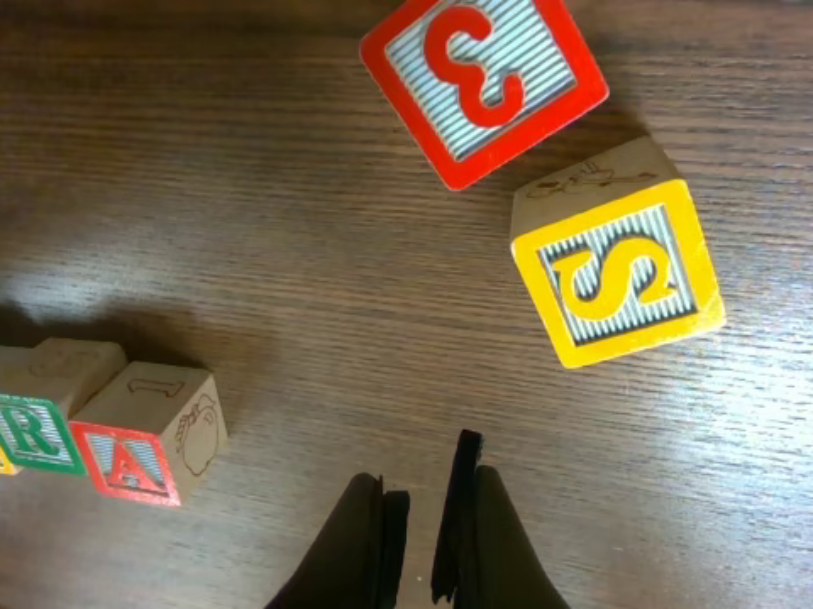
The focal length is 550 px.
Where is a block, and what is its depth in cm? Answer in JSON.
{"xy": [608, 247], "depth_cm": 9.7}
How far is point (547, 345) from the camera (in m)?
0.14
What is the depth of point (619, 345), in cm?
10.5
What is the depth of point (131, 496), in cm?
16.8
